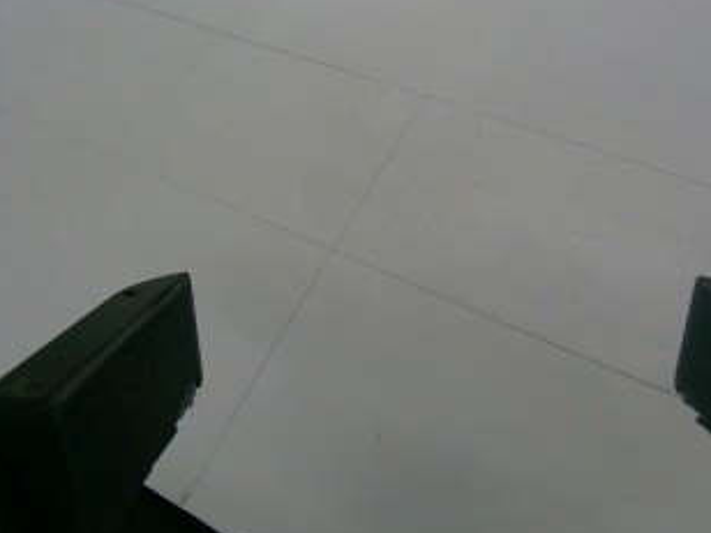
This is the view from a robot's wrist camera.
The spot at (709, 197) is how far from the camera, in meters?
0.198 m
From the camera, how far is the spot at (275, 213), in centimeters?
22.3 cm
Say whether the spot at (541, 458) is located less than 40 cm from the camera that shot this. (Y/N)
Y
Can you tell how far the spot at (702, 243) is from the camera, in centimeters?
19.0 cm
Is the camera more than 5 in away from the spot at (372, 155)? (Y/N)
Y
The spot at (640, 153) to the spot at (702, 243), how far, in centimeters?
4.8 cm
